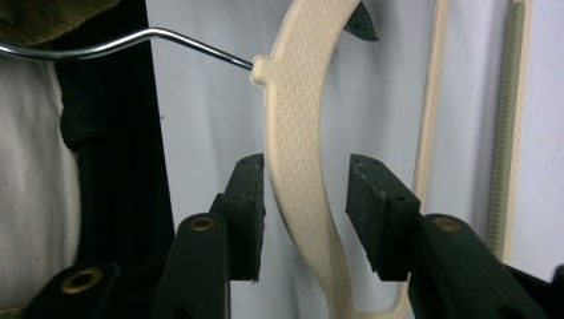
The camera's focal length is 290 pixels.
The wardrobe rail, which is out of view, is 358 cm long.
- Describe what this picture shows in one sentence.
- A black two-fingered gripper is positioned around a beige clothes hanger with a metal hook, over a pale surface with dark and light fabric at the left.
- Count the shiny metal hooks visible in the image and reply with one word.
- One
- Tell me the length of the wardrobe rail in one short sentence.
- The wardrobe rail is 358 cm long.
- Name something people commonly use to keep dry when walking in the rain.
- An umbrella
- Estimate the camera's range to the spot at <290, 158>. (Unit: inches)
- The spot at <290, 158> appears at a camera distance of 3.1 inches.
- Is the spot at <463, 152> farther from the camera than the point @ <302, 200>, or is it the other way around?
- Comparing the spot at <463, 152> with the point @ <302, 200>, the object at greater depth is the spot at <463, 152>.
- From the camera, how far is the spot at <385, 251> in inches?
- The depth of the spot at <385, 251> is 2.9 inches.
- Which of the spot at <44, 120> and the spot at <220, 170> is at the greater distance from the camera?
- Between the spot at <220, 170> and the spot at <44, 120>, the one that lies farther from the camera is the spot at <44, 120>.
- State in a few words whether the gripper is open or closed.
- It is open.
